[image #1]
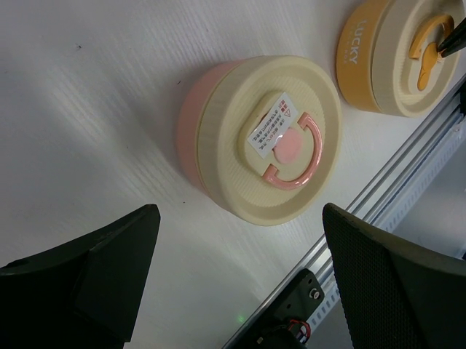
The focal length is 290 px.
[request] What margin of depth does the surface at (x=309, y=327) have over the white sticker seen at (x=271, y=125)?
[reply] 19.9 cm
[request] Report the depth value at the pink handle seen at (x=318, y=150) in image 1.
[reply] 20.8 cm
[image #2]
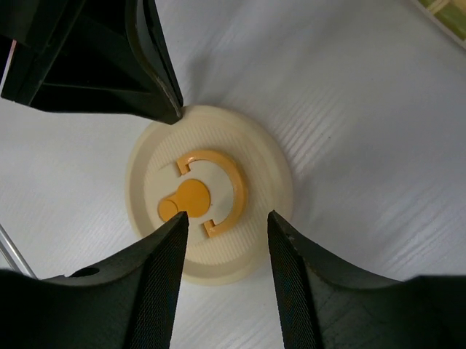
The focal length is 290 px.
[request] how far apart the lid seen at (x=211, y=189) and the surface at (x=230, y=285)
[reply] 7.1 cm
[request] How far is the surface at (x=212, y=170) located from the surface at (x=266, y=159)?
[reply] 3.5 cm
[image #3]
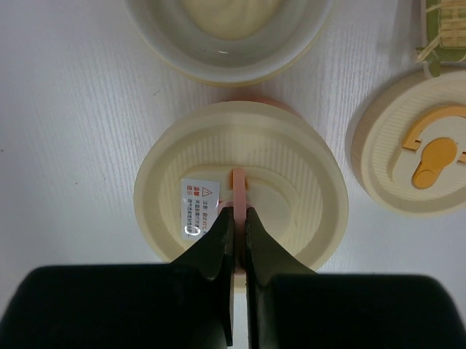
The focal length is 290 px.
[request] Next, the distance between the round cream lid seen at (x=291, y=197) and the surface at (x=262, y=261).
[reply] 7.6 cm
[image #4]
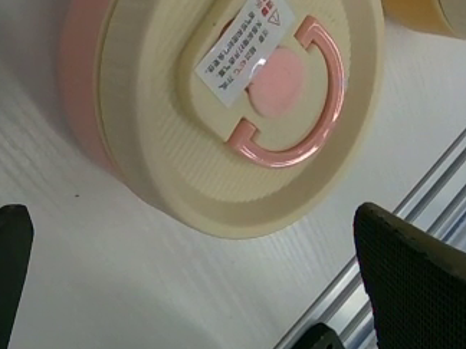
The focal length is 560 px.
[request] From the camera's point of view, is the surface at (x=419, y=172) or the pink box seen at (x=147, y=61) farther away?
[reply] the surface at (x=419, y=172)
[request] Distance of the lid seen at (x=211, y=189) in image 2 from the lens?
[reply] 17.9 cm
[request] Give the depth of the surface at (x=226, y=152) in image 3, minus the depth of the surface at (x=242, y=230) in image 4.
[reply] -6.5 cm
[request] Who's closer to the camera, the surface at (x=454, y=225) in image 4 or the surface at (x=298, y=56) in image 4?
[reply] the surface at (x=298, y=56) in image 4
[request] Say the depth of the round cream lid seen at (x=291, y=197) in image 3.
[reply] 14.8 cm
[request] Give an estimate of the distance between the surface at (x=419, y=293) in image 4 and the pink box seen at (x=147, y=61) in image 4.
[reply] 9.5 cm
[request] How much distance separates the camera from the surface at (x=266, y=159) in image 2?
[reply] 16.3 cm
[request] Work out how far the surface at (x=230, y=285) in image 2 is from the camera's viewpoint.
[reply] 19.8 cm
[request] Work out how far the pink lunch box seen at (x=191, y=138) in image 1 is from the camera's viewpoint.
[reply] 18.2 cm
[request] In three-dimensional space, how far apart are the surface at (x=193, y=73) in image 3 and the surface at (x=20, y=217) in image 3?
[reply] 23.5 cm
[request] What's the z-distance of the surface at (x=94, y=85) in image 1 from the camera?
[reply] 17.4 cm
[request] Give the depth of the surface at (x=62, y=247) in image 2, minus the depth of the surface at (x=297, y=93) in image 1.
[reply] 7.4 cm
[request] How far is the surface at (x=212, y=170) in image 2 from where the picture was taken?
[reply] 17.7 cm
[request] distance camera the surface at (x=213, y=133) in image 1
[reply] 16.2 cm
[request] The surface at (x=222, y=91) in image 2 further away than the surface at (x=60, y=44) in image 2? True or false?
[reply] true
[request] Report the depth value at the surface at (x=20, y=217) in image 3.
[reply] 26.9 cm
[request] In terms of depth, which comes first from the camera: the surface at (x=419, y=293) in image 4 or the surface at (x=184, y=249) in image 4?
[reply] the surface at (x=419, y=293) in image 4
